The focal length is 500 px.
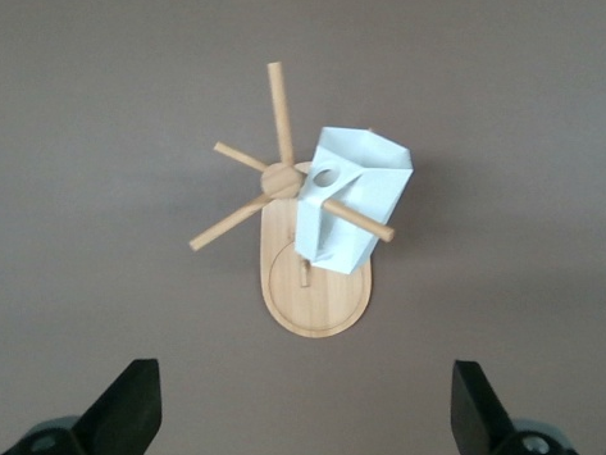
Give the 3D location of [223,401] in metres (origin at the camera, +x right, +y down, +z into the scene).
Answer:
(-0.101, 0.222, 0.654)

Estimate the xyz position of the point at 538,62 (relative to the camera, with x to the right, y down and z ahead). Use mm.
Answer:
(291, -204, 583)

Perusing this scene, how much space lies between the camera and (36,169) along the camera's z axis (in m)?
0.659

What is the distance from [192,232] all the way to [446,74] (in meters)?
0.375

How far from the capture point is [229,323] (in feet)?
2.120

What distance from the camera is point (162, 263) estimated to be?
0.650 metres

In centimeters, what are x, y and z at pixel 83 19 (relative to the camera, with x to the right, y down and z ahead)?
(-28.0, -26.6, 63.9)

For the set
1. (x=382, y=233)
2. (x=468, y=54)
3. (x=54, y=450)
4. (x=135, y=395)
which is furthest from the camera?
(x=468, y=54)

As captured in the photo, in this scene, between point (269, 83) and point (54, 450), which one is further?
point (269, 83)

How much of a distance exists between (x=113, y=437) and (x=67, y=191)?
23.53 inches

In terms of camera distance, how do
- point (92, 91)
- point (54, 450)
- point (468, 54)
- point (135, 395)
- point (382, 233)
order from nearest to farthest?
point (54, 450) < point (135, 395) < point (382, 233) < point (468, 54) < point (92, 91)

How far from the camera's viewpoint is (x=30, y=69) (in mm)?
651

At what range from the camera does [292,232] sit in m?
0.620

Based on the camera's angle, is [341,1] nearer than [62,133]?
Yes

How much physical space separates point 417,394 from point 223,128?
16.30 inches

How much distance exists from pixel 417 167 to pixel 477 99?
0.112 m

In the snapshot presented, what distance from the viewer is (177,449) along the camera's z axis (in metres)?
0.665

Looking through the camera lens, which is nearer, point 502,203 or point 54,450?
point 54,450

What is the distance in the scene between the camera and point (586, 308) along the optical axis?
0.597m

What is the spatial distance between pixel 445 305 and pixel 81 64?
555 millimetres

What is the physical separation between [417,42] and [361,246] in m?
0.304

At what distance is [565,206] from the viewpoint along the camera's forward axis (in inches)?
23.26

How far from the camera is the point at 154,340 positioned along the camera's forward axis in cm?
65.8
